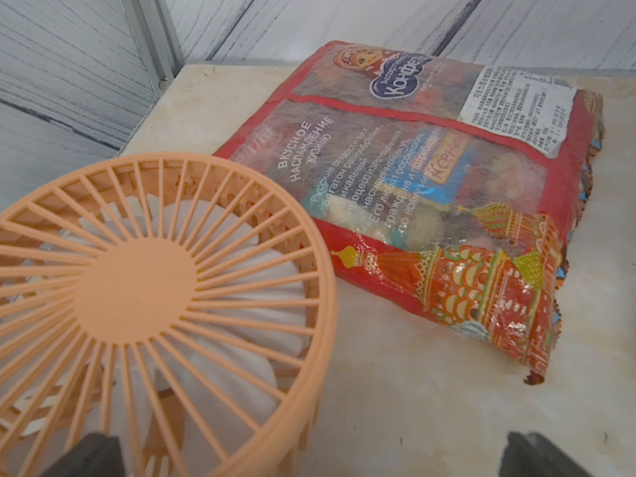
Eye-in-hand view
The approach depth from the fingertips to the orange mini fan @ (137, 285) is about 5.4 cm.
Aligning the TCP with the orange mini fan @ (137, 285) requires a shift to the left.
